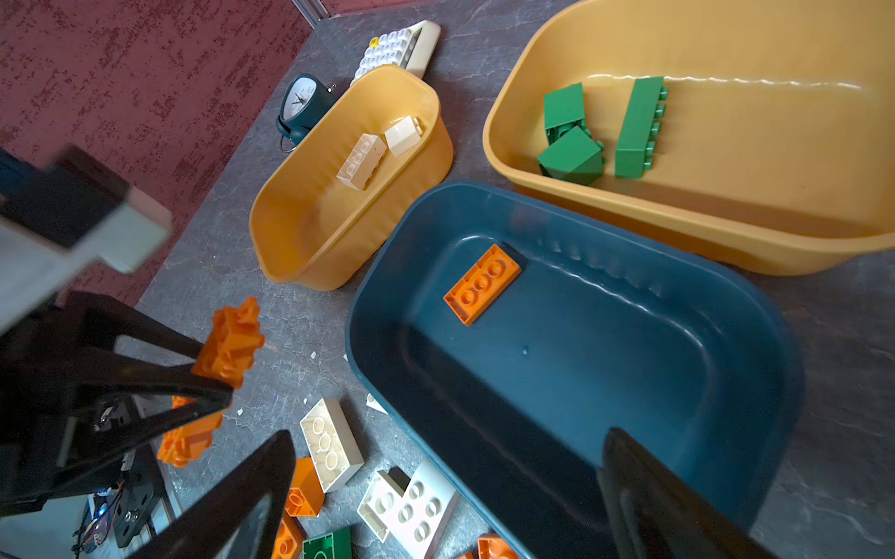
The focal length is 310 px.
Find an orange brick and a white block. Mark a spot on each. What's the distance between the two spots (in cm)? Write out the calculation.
Orange brick: at (495, 270), depth: about 26.9 cm
White block: at (333, 449), depth: about 26.9 cm
Gap in the image plane: about 19.9 cm
Depth gap = 26.9 - 26.9 = 0.0 cm
Distance = sqrt(gap in the image plane^2 + depth gap^2) = sqrt(19.9^2 + 0.0^2) = 19.9 cm
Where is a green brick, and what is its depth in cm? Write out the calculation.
Location: (638, 134)
Opposite edges: (623, 123), (658, 131)
Size in the image = sqrt((658 - 623)^2 + (131 - 123)^2) = 36 px
True size: about 2.5 cm
Depth = focal length * true size / size in the image = 310 * 2.5 / 36 = 21.5 cm
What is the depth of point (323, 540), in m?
0.248
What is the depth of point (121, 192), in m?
0.138
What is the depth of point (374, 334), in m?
0.267
